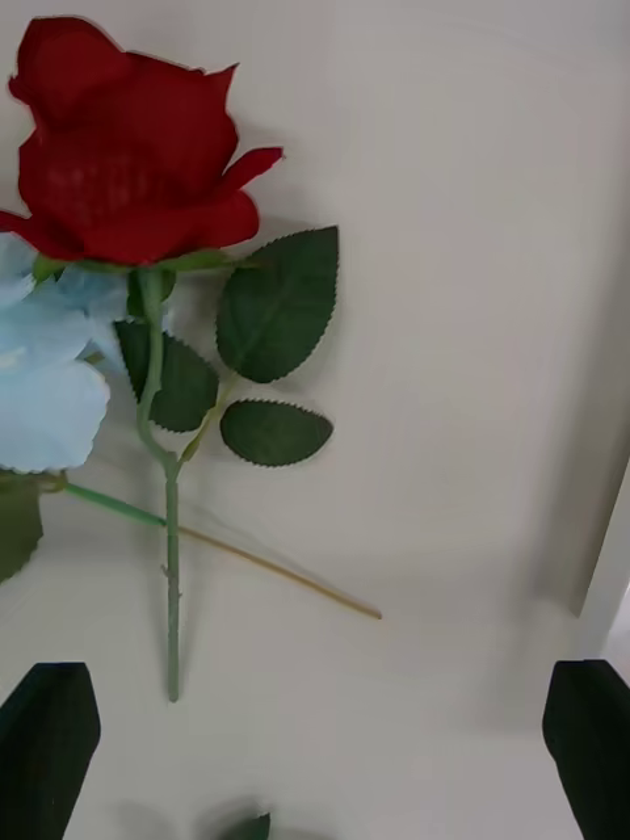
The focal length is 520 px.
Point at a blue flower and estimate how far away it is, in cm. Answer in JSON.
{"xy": [46, 403], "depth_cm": 16.8}
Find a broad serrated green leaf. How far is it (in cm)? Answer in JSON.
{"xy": [276, 316], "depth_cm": 20.3}
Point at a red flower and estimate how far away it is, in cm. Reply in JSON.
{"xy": [110, 152], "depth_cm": 14.1}
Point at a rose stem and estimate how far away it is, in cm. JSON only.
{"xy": [150, 284], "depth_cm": 18.0}
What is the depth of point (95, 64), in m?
0.131
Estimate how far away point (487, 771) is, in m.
0.345
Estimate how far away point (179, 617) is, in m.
0.277
